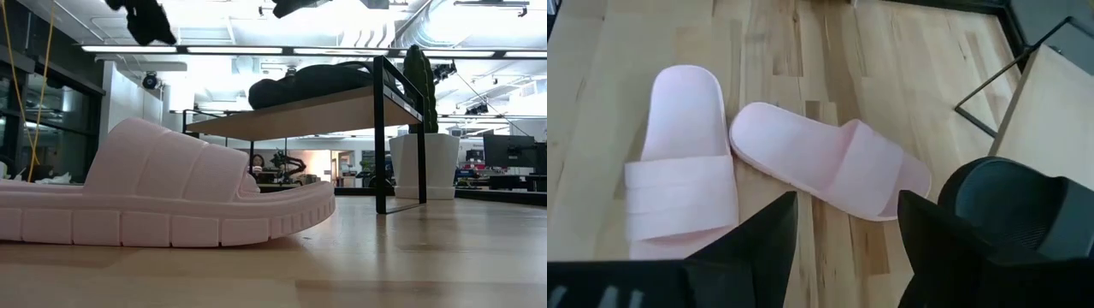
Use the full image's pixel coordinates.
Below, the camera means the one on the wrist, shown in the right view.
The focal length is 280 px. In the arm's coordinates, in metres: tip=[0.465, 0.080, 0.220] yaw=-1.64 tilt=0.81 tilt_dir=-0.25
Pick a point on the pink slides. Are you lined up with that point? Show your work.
Pink slides: at (829, 166)
Where the gripper would land if it went straight down: (798, 252)
Gap right in the image ≈ 0.028 m
Gap up in the image ≈ 0.090 m
Image right, in the arm's axes = (cos(yaw), sin(yaw)) = (cos(-1.64), sin(-1.64)) = (-0.069, -0.998)
Image up, in the arm's axes = (-sin(yaw), cos(yaw)) = (0.998, -0.069)
Move = gap right × image right + gap up × image up = 0.028 × (-0.069, -0.998) + 0.090 × (0.998, -0.069) = (0.088, -0.034) m
Target = tip + move = (0.465, 0.080) + (0.088, -0.034) = (0.553, 0.046) m
Distance to move = √(0.088² + (-0.034)²) = 0.094 m
Lined up (within 0.02 m)? 0.094 ≥ 0.02, so no
